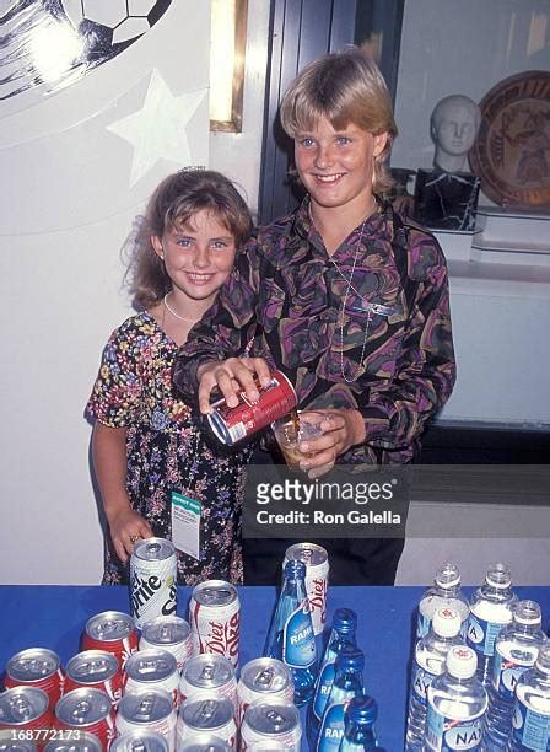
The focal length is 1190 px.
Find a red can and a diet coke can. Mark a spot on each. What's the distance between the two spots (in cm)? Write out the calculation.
Red can: pixel (253, 412), depth ≈ 160.1 cm
Diet coke can: pixel (313, 579), depth ≈ 158.2 cm
Offset across the image ≈ 23.5 cm
Depth offset = 160.1 - 158.2 = 1.9 cm
Straight-line distance = √(offset across the image² + depth offset²) = √(23.5² + 1.9²) = 23.6 cm
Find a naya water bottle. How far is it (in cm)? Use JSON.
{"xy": [511, 669], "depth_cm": 139.0}
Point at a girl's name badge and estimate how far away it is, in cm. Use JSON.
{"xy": [185, 525], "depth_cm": 193.6}
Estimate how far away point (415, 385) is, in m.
1.82
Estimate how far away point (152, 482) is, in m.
1.97
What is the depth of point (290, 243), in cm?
190.5
